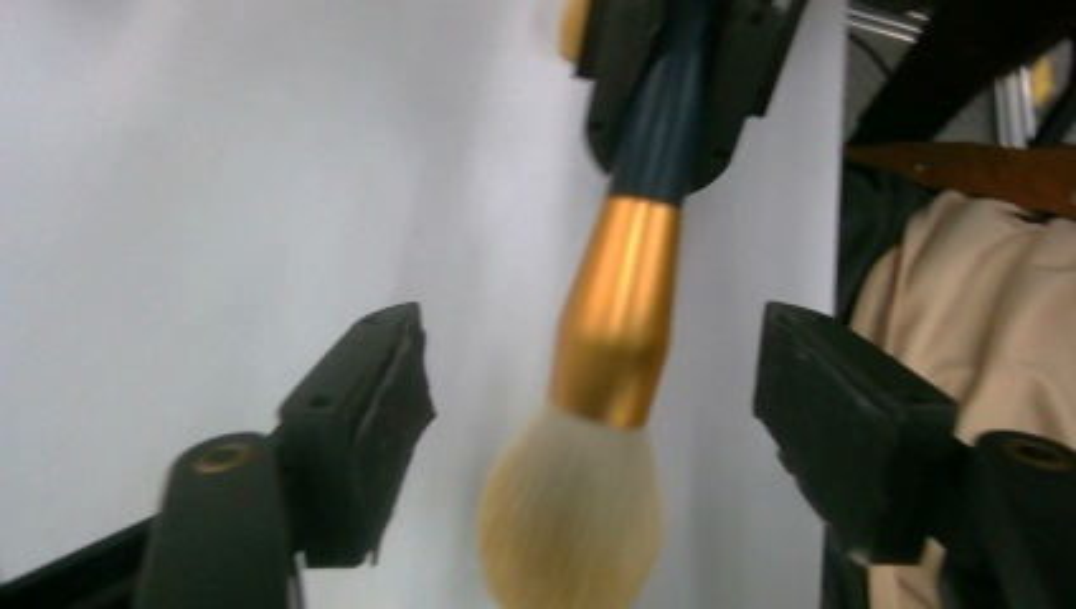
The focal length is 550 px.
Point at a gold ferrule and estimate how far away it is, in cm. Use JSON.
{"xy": [615, 331], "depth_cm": 10.9}
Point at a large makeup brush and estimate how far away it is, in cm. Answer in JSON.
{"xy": [569, 518], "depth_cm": 10.9}
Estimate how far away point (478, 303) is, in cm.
18.9
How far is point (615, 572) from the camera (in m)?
0.109
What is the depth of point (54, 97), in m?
0.186
